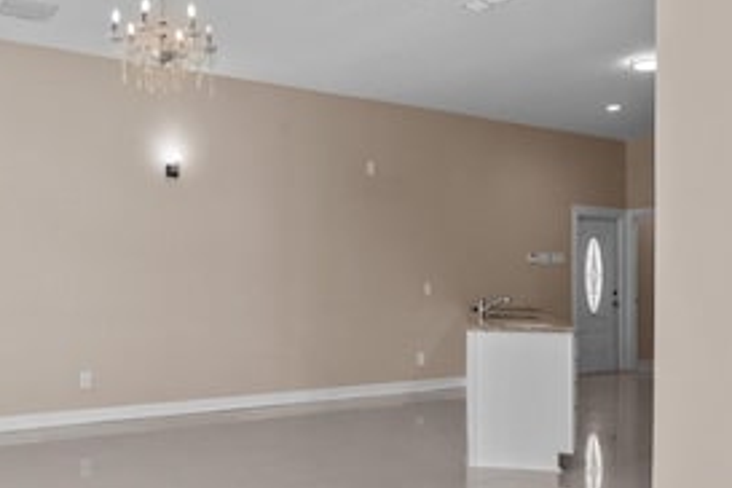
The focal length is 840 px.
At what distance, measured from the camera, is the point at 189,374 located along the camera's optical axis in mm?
7486

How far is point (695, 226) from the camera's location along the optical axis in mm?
4295

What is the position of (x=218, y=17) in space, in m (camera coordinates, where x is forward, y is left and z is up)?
(6.02, 1.09, 1.66)

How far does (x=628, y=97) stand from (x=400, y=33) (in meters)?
3.32

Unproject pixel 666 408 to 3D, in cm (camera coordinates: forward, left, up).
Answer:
(438, -146, -81)

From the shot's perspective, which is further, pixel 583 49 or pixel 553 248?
pixel 553 248

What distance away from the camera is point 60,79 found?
22.1ft

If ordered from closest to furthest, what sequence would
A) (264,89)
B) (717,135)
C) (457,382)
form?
(717,135), (264,89), (457,382)

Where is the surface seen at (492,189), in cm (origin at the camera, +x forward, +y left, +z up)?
(999, -142, 65)

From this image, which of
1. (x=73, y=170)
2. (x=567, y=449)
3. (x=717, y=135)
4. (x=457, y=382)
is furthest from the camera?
(x=457, y=382)

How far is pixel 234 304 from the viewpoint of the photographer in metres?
7.81

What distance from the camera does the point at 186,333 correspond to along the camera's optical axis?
7.47 metres

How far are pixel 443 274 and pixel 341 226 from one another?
149 cm

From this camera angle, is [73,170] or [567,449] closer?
[567,449]

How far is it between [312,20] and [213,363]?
10.8 ft

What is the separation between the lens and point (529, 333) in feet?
19.4

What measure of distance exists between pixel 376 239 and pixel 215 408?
2518mm

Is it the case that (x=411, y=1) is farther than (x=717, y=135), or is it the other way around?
(x=411, y=1)

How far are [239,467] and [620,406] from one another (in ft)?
14.3

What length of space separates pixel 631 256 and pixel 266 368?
18.8ft

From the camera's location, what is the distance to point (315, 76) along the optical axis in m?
7.94

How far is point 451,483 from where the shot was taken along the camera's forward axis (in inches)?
213

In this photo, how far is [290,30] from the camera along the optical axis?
6.44 meters
